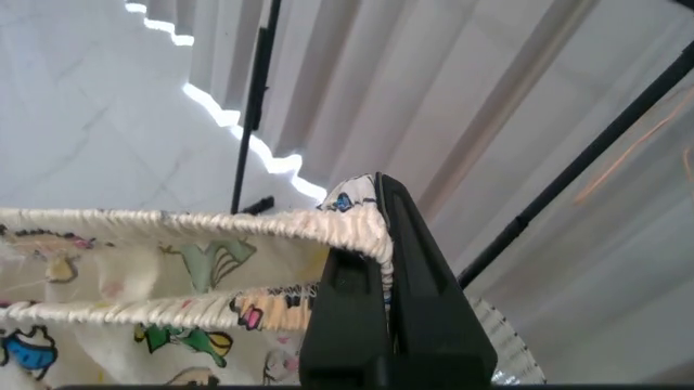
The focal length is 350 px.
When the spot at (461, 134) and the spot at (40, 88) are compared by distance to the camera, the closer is the spot at (461, 134).
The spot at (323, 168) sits 144 centimetres from the camera.
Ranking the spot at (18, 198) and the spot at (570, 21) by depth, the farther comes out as the spot at (18, 198).
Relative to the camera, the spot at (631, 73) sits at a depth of 74 centimetres.
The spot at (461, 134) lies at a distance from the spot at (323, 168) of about 60 centimetres.
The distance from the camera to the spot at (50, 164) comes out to 121 centimetres.
